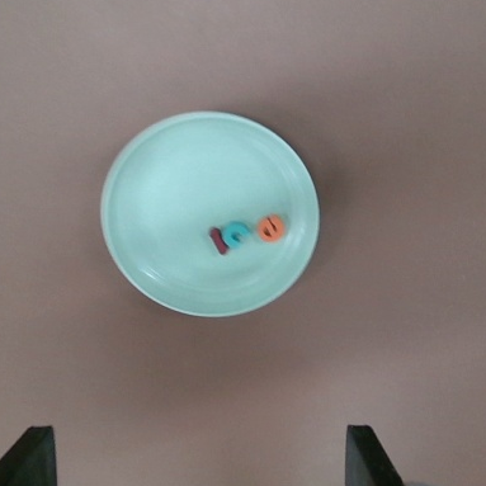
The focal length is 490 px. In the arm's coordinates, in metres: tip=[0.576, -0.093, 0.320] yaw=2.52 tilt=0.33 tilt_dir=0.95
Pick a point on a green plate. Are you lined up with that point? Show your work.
Green plate: pixel (199, 171)
Spot straight below the gripper: (221, 176)
Error right in the image ≈ -0.021 m
Error up in the image ≈ 0.005 m
Image right, in the arm's axes = (cos(yaw), sin(yaw)) = (cos(2.52), sin(2.52)) = (-0.813, 0.582)
Image up, in the arm's axes = (-sin(yaw), cos(yaw)) = (-0.582, -0.813)
Move = error right × image right + error up × image up = -0.021 × (-0.813, 0.582) + 0.005 × (-0.582, -0.813) = (0.014, -0.016) m
Target = tip + move = (0.576, -0.093) + (0.014, -0.016) = (0.590, -0.109) m
Distance to move = √(0.014² + (-0.016)²) = 0.021 m
Lined up (within 0.02 m)? 0.021 ≥ 0.02, so no
